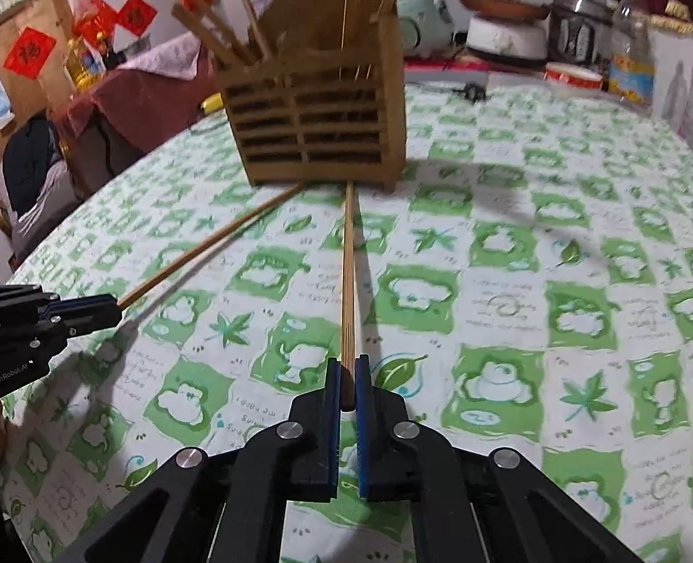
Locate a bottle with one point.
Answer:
[631, 55]

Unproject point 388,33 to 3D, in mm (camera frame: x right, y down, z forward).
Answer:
(30, -176, 178)

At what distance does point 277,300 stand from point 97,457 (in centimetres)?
14.6

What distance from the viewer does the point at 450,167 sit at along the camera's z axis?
0.845ft

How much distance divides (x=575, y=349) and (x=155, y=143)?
1865mm

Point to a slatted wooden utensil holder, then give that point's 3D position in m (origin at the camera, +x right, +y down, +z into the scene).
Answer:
(317, 123), at (-0.022, -0.121, 0.226)

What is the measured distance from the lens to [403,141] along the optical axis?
25.8 centimetres

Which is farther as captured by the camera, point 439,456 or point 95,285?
point 95,285

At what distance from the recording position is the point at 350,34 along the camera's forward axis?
0.555 ft

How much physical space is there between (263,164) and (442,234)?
0.172 m

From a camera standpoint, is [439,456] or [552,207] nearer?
[439,456]

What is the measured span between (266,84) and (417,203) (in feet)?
0.496

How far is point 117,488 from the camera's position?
0.106 m

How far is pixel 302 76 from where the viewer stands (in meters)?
0.201

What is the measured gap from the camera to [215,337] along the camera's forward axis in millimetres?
170

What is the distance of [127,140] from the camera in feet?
3.976

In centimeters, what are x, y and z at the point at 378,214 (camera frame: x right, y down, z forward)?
(2.3, -4.8, 22.5)

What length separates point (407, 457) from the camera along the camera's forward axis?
0.226 ft

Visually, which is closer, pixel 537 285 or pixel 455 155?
pixel 537 285
